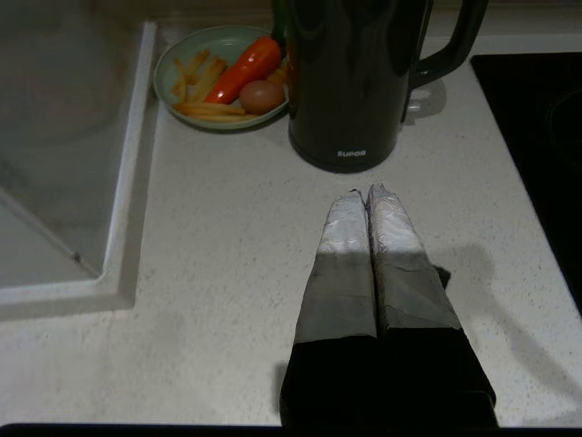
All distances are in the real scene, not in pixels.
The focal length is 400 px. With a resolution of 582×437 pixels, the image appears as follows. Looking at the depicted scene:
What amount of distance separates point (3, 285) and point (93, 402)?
0.426 feet

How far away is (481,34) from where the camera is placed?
24.19 inches

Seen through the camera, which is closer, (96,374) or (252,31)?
(96,374)

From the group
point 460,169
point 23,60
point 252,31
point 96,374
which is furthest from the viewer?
point 252,31

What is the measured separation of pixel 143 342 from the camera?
1.295 feet

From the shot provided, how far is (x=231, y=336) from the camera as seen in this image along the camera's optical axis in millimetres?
394

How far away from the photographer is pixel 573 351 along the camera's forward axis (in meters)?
0.371

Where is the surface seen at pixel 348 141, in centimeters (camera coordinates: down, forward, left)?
(-8.7, 44.6, -6.5)

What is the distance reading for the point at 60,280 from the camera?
14.84 inches

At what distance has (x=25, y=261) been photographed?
34.0cm

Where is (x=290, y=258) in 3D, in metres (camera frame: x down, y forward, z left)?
(0.044, 0.434, 0.000)

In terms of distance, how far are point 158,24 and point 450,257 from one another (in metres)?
0.519

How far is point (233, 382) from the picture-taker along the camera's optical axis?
0.372 meters

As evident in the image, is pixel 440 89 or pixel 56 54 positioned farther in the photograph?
pixel 440 89

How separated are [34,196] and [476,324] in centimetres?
40.0

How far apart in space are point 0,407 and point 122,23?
43.0cm

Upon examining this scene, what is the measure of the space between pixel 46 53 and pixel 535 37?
674 mm

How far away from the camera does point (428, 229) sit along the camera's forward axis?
0.448 m

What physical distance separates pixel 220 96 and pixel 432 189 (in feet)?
0.974

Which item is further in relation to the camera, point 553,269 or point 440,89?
point 440,89

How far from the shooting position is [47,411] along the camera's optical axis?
0.367 m

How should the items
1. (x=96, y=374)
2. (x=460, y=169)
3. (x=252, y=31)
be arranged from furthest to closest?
(x=252, y=31), (x=460, y=169), (x=96, y=374)

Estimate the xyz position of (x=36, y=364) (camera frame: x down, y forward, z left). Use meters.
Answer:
(0.136, 0.389, 0.235)
